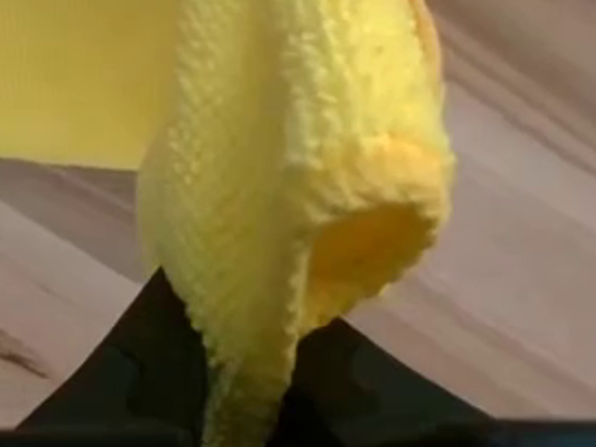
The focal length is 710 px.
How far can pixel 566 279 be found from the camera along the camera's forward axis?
0.215 meters

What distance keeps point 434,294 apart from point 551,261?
3.2 cm

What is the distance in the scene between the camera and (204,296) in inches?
3.26

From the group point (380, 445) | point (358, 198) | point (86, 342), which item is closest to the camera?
point (380, 445)

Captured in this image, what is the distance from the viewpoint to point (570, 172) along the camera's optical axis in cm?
20.4

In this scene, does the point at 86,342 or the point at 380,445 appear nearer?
the point at 380,445

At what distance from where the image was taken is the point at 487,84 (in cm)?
19.7

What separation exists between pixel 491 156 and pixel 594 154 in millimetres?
25

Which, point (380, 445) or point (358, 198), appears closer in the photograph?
point (380, 445)

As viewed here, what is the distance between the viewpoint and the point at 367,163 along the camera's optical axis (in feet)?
0.251

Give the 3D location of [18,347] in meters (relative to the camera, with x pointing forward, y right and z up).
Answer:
(0.239, -0.097, -0.044)

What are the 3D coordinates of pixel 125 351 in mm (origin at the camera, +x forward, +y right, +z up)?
(72, -18, -13)

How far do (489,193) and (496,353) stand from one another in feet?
0.160

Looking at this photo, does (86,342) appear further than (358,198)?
Yes

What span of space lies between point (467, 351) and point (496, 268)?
0.090ft

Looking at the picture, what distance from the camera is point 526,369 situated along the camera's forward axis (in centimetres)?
22.5

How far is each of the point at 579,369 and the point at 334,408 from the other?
17.8cm

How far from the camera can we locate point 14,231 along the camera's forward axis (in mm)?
223

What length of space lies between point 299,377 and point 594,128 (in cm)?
15.4

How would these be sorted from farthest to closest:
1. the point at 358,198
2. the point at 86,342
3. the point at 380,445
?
1. the point at 86,342
2. the point at 358,198
3. the point at 380,445

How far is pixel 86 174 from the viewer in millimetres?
215

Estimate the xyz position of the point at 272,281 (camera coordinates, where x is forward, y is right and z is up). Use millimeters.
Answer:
(79, -3, -6)

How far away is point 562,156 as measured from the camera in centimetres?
20.3
